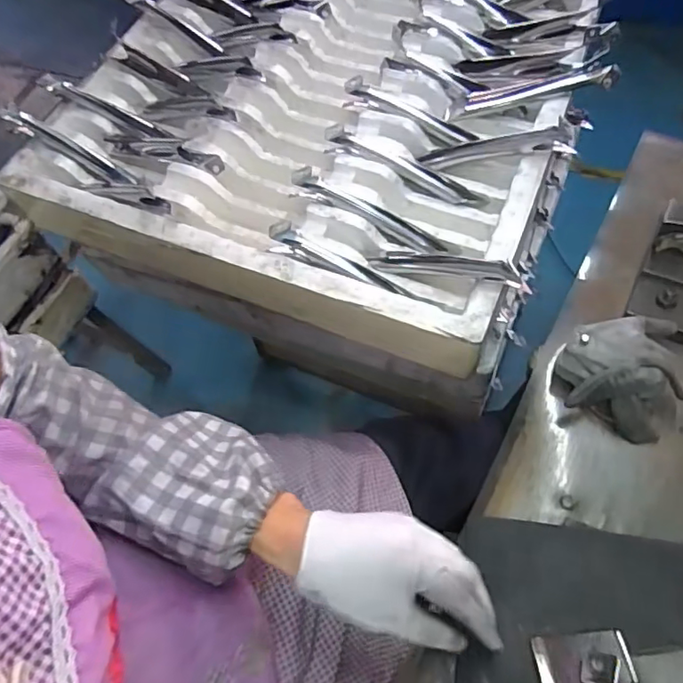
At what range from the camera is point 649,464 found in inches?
17.28

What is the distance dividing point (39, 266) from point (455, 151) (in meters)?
0.640

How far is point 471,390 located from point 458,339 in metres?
0.191

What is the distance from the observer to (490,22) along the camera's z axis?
2.206ft

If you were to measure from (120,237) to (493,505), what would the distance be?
449 millimetres

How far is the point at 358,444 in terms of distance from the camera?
2.241 ft

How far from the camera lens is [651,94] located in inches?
65.08

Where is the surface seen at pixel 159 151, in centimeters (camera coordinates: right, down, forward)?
(-20.0, -21.1, 60.3)

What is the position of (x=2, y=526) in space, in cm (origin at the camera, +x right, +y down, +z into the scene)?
(-15.3, 8.3, 26.3)

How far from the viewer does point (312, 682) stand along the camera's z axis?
477 mm

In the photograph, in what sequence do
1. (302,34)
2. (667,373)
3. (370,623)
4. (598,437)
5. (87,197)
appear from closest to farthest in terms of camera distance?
(370,623)
(667,373)
(598,437)
(87,197)
(302,34)

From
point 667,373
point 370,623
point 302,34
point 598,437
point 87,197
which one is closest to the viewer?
point 370,623

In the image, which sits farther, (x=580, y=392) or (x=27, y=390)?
(x=580, y=392)

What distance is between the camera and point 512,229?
0.511 metres

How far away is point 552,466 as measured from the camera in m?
0.450

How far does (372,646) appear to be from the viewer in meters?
0.543

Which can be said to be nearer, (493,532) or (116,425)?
(116,425)

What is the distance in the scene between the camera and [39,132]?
61.4cm

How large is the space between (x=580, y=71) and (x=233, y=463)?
1.734 ft

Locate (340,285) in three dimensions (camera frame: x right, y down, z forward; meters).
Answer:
(-0.001, -0.053, 0.504)

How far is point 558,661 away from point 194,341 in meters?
1.239

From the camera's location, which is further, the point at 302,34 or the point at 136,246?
the point at 302,34

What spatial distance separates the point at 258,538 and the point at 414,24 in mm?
604
